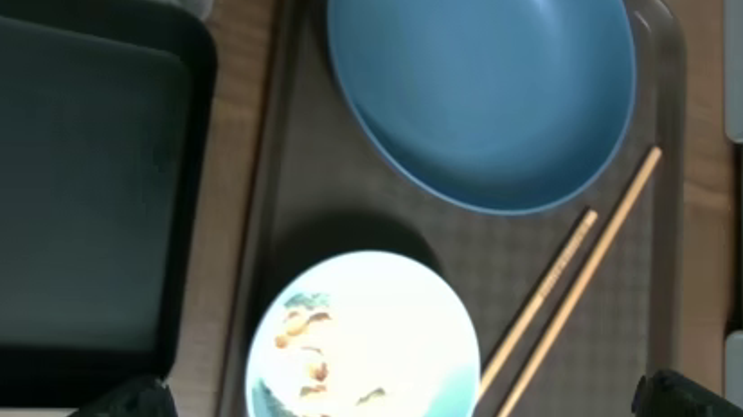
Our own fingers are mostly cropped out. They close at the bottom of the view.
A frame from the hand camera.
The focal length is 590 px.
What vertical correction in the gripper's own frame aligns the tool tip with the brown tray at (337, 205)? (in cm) 7.9 cm down.
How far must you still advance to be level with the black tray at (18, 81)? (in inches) 8.2 in.
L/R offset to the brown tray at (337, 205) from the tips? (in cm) 3.6 cm left.
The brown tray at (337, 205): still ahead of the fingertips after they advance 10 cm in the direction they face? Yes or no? Yes.
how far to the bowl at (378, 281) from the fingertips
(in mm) 219 mm.
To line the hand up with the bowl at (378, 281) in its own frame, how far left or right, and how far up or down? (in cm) 1.2 cm left, 10.5 cm down.
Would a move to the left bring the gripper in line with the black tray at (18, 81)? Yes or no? Yes.
